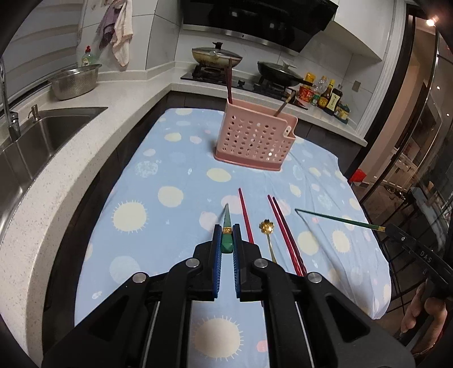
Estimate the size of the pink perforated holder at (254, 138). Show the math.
Physical size: about 15.9 cm
Edge pixels: (249, 167), (264, 106)
Apparent size = sqrt((264 - 249)^2 + (167 - 106)^2) = 63 px
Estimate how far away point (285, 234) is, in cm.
31.2
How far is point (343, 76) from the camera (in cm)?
110.2
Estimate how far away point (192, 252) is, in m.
0.249
